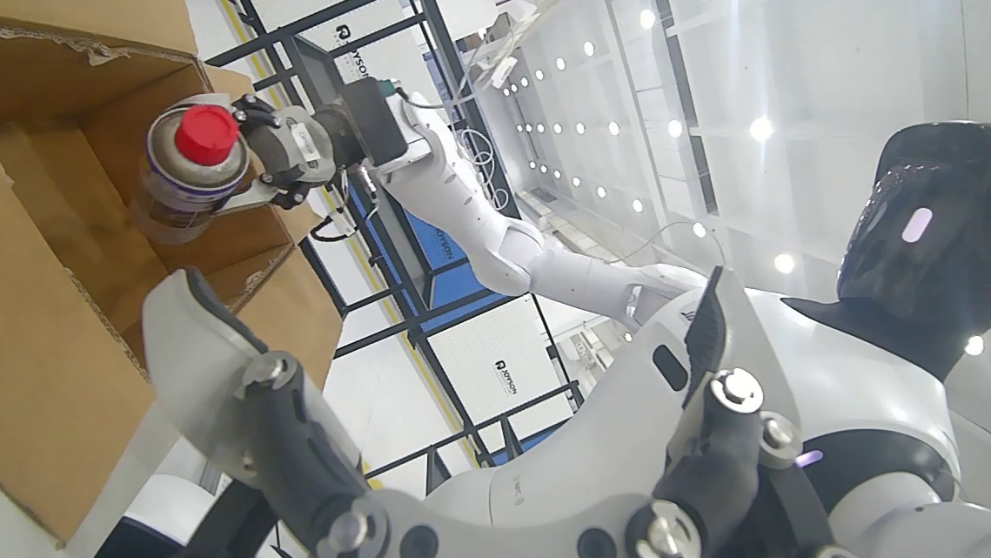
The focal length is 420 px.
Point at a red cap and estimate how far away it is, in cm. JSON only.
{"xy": [207, 132], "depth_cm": 28.1}
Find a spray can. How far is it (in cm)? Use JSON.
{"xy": [196, 164], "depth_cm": 28.6}
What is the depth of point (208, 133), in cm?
28.1
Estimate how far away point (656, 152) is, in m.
6.376
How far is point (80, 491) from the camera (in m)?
0.152
